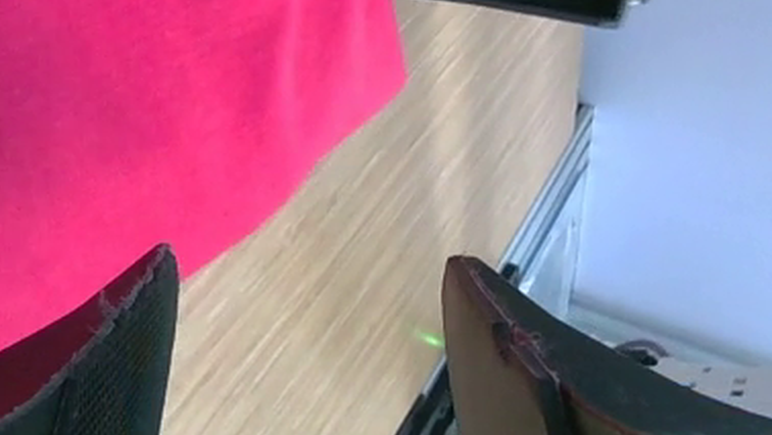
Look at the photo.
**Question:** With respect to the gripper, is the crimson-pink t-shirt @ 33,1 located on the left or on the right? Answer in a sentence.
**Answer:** With respect to the fingers, the crimson-pink t-shirt @ 33,1 is located on the left.

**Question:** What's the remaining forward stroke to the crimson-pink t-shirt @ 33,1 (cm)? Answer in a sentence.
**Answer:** The gripper's remaining advance to be level with the crimson-pink t-shirt @ 33,1 is 5.9 centimetres.

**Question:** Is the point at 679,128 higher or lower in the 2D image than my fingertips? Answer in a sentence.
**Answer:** The point at 679,128 is higher in the 2D image.

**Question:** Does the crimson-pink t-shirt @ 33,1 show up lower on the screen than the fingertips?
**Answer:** No.

